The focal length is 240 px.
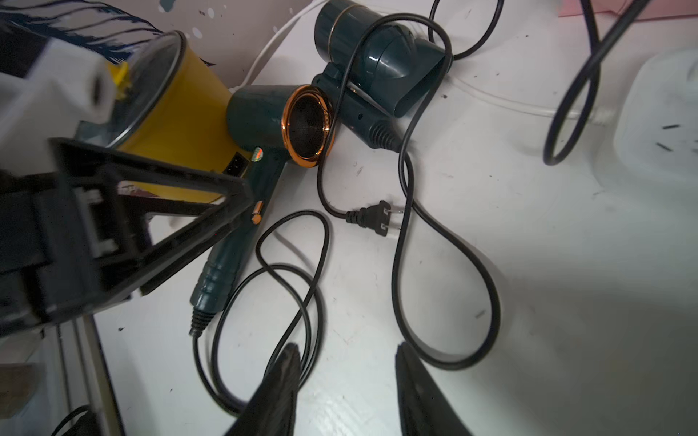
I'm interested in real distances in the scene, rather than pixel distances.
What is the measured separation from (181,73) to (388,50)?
20.1 cm

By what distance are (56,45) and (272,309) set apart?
215 millimetres

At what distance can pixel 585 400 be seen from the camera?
13.5 centimetres

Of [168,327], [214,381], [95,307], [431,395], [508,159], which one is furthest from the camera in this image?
[168,327]

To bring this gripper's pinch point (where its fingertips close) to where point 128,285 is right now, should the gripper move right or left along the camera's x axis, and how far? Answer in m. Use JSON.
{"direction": "left", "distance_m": 0.091}

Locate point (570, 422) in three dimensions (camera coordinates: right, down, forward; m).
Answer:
(0.123, 0.106, 0.134)

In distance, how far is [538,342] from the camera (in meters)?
0.151

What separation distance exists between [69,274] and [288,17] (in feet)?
1.810

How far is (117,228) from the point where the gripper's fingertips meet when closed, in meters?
0.109

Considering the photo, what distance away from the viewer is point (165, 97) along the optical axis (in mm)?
227

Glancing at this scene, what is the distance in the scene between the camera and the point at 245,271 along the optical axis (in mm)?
264

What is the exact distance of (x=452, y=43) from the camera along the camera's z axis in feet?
0.886

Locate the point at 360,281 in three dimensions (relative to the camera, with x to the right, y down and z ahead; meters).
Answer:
(0.012, 0.053, 0.211)

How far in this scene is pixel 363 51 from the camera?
0.782 feet

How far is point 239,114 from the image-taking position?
26.5 centimetres

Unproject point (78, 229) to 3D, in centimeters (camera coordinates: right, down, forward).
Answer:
(-10.3, 0.5, 9.3)

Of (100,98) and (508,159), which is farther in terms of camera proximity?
(508,159)

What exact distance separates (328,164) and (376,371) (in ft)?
0.629

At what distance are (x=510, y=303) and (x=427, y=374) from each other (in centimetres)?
12.2

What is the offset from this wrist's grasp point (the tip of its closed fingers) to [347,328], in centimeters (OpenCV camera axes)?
(0.0, 3.6, 10.6)

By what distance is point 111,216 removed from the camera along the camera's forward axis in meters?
0.104

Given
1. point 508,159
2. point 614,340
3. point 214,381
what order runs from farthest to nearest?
point 214,381 > point 508,159 > point 614,340

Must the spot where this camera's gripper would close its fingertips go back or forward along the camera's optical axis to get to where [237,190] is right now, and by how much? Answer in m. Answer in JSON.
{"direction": "forward", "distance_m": 0.049}

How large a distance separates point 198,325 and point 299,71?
0.340 m

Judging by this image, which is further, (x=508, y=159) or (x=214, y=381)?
(x=214, y=381)

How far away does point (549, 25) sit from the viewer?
0.230m

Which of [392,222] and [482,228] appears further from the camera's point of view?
[392,222]
